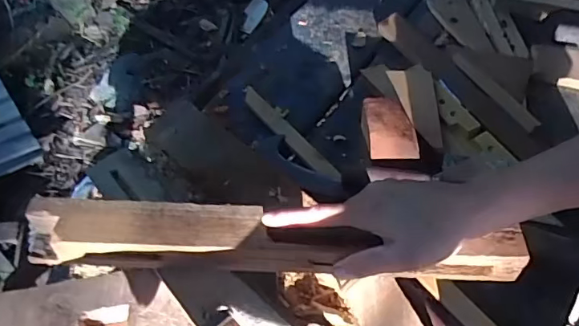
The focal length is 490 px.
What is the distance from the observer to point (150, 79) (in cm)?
168.3

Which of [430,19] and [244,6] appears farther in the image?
[244,6]

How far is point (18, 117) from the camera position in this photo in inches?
62.97

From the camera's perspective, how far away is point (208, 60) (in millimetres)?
1753

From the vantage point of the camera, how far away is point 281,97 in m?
0.853

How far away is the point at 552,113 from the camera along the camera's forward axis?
78.9cm

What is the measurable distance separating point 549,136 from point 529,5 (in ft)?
1.036

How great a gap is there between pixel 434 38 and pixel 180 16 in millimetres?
1225

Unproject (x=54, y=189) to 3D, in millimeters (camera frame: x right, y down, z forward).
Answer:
(-711, 79, 1481)

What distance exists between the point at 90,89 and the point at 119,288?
1.384m

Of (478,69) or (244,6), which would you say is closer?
(478,69)

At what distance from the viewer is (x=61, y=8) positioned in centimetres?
181.4

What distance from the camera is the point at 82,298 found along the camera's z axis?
1.574 feet

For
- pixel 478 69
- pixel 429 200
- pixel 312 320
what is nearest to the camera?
pixel 429 200

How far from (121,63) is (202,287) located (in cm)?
148.2

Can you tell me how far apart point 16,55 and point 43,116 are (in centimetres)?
28.4

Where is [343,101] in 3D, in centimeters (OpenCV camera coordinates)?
(9.6, -10.8, 86.7)

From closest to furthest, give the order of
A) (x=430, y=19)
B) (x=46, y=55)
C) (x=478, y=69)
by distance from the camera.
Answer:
(x=478, y=69), (x=430, y=19), (x=46, y=55)

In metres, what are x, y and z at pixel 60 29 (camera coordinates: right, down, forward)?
(-0.850, -0.495, 1.820)

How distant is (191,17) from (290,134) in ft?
4.072

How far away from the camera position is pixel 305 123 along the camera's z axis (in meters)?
0.831

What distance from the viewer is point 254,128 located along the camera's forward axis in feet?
2.729

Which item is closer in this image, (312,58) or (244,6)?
(312,58)
